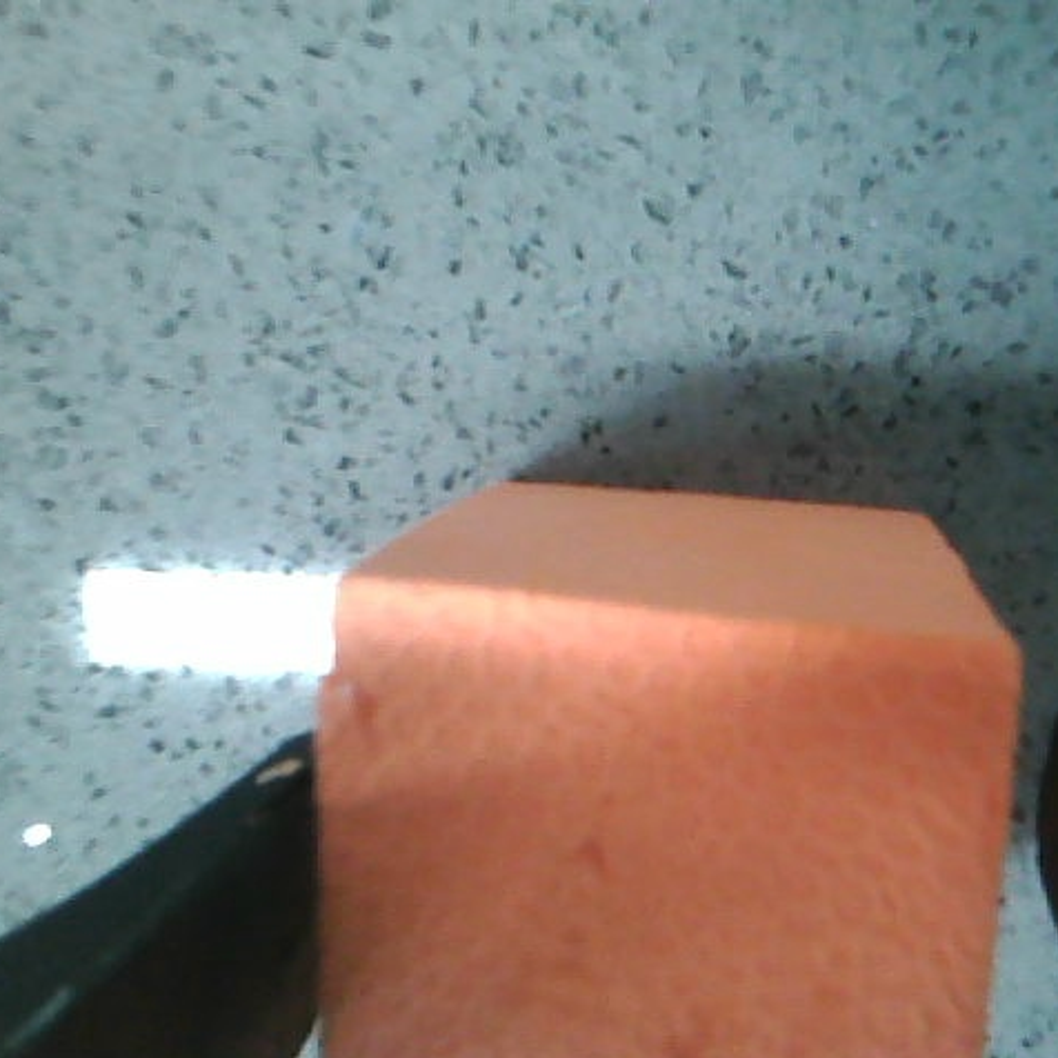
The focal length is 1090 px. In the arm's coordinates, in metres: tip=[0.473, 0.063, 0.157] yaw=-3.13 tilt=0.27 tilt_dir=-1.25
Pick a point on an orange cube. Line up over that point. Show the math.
Orange cube: at (667, 776)
Where the gripper would land: (718, 808)
Gap right in the picture ≈ -0.003 m
Gap up in the picture ≈ 0.011 m
Picture right, in the arm's axes = (cos(yaw), sin(yaw)) = (cos(-3.13), sin(-3.13)) = (-1.000, -0.012)
Picture up, in the arm's axes = (-sin(yaw), cos(yaw)) = (0.012, -1.000)
Move = gap right × picture right + gap up × picture up = -0.003 × (-1.000, -0.012) + 0.011 × (0.012, -1.000) = (0.003, -0.011) m
Target = tip + move = (0.473, 0.063) + (0.003, -0.011) = (0.476, 0.052) m
Distance to move = √(0.003² + (-0.011)²) = 0.011 m
Lined up already (within 0.02 m)? 0.011 < 0.02, so yes
